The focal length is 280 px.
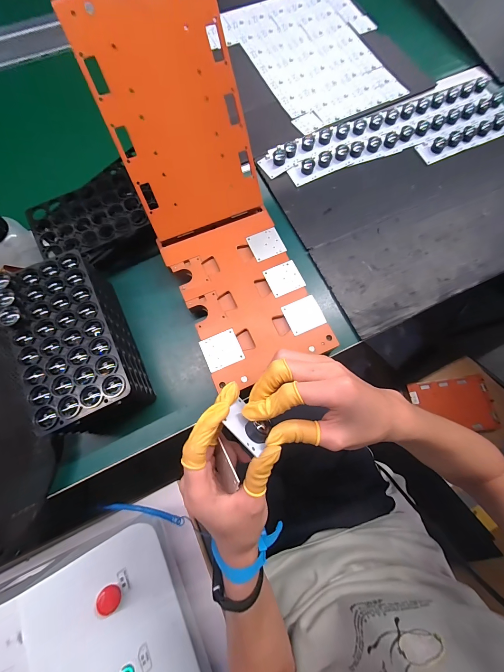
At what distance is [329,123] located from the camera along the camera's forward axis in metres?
0.503

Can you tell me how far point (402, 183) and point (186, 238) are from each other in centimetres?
37.1

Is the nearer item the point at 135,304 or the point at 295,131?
the point at 135,304

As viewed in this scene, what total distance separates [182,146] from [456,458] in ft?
1.621

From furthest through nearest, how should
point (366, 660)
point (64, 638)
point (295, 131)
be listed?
point (295, 131), point (64, 638), point (366, 660)

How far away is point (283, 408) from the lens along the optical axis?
8.82 inches

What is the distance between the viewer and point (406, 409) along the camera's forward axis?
27.4cm

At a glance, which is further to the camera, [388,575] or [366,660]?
[388,575]

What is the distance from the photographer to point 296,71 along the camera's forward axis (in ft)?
1.776

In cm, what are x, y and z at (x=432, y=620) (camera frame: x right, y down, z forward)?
(18.0, 28.4, 27.6)

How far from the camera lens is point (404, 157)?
0.480 meters

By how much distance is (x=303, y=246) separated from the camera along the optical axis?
17.21 inches

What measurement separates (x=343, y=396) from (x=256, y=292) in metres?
0.211

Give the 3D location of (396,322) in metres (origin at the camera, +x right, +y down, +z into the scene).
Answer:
(0.215, -0.020, 0.410)

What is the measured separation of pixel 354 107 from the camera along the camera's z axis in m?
0.513

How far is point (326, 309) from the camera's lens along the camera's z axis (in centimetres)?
42.0

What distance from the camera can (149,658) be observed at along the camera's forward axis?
1.214 ft

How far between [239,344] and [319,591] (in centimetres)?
35.7

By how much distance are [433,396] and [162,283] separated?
875mm

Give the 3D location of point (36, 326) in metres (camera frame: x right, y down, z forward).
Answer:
(-0.239, -0.010, 0.308)

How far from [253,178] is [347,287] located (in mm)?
206

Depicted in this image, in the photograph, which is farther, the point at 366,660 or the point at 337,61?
the point at 337,61

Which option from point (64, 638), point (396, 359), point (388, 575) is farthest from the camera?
point (396, 359)
